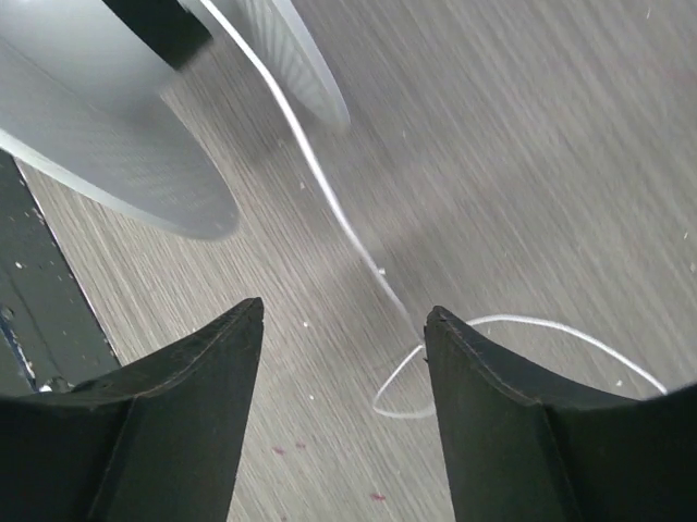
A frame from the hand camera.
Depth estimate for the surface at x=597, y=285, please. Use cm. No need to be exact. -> 28
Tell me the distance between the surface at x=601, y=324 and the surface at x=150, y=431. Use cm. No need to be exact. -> 29
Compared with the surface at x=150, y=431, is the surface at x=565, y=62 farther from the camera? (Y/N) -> Y
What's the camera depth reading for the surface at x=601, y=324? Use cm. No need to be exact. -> 28
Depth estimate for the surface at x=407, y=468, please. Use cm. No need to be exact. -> 28
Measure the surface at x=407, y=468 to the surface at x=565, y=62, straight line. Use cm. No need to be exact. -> 30
